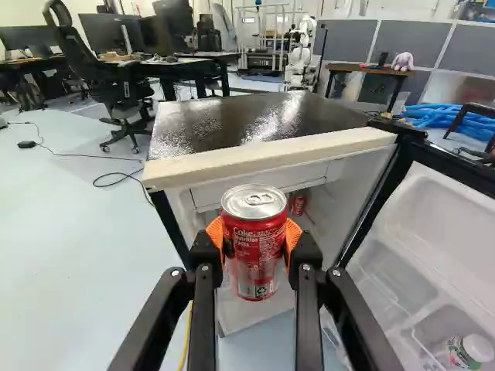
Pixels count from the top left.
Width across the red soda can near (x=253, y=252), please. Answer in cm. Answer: 4.4 centimeters
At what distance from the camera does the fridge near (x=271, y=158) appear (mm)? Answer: 277 millimeters
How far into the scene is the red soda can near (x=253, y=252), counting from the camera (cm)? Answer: 15.3 centimeters
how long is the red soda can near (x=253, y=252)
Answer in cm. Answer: 11.3 centimeters
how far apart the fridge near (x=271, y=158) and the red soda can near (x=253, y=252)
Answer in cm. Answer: 16.3 centimeters
